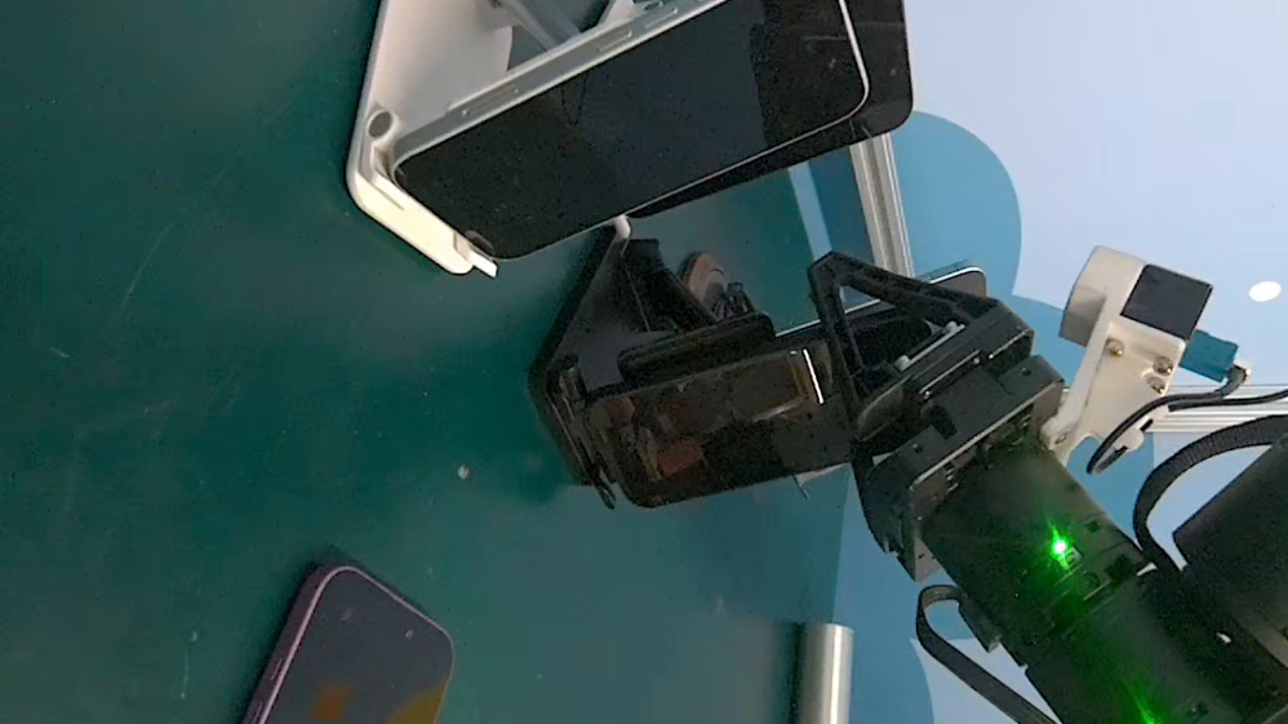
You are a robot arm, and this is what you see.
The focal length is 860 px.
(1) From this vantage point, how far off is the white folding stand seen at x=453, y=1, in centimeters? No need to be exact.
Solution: About 31 cm.
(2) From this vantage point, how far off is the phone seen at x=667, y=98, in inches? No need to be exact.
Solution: About 10 in.
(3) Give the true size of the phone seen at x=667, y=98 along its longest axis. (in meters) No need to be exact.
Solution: About 0.15 m.
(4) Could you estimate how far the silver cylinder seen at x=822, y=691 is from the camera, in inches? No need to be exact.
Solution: About 29 in.
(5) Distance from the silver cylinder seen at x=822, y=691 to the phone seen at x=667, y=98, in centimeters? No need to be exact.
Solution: About 60 cm.
